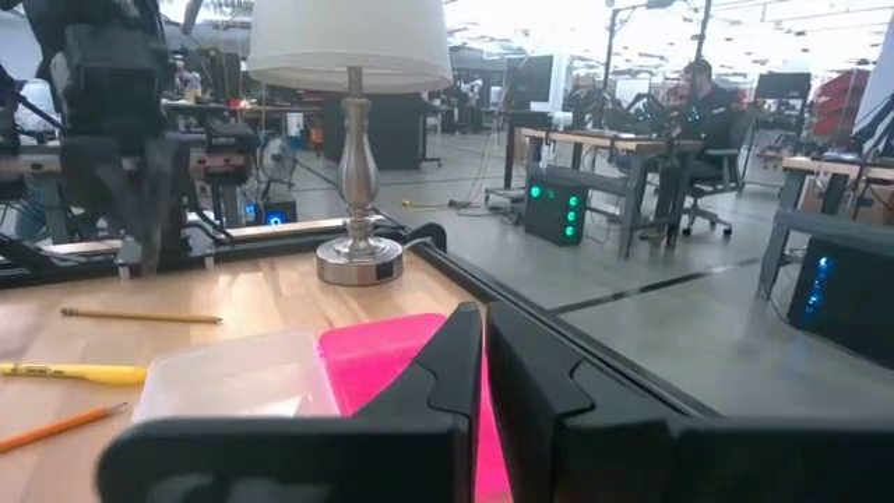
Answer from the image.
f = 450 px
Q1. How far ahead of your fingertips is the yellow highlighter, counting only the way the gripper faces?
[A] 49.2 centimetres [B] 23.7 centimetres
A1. B

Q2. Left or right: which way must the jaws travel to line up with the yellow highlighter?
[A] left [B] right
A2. A

